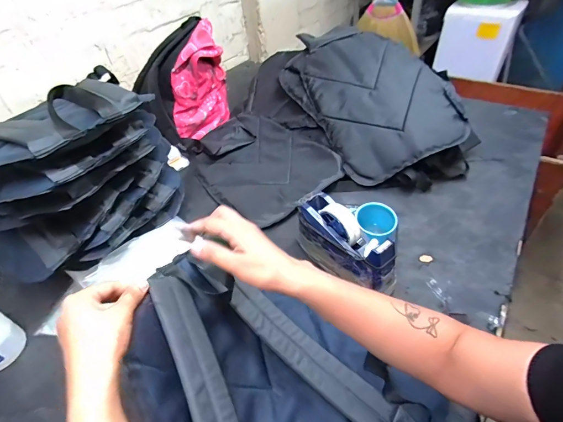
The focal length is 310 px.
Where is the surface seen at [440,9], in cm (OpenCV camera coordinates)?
(108.7, -138.2, 215.3)

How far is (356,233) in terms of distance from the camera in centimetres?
54.2

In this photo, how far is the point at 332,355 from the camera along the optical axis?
0.46 m

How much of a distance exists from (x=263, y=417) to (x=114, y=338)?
0.23 meters

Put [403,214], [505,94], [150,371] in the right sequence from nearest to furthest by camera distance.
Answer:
[150,371], [403,214], [505,94]

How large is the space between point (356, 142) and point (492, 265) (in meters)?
0.39

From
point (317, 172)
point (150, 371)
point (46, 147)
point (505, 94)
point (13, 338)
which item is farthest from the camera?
point (505, 94)

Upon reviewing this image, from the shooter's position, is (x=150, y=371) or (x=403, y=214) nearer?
(x=150, y=371)

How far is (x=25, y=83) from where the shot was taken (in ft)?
2.93

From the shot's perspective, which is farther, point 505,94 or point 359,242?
point 505,94

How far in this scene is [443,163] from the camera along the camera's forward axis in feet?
2.46

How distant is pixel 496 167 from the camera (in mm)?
800

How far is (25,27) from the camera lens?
0.85m

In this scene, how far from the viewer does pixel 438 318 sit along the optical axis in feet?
1.14

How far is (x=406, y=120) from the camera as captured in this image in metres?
0.73

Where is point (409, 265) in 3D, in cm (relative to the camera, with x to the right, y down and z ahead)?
(24.5, 10.5, 59.9)

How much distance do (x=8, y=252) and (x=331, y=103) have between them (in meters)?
0.74

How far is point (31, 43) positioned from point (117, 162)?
684 millimetres

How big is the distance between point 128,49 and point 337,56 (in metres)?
0.72

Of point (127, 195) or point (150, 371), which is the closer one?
point (150, 371)

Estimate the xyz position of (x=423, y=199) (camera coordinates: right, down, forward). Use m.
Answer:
(0.330, -0.027, 0.730)

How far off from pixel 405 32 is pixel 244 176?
4.273 ft

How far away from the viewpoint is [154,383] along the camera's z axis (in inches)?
13.03
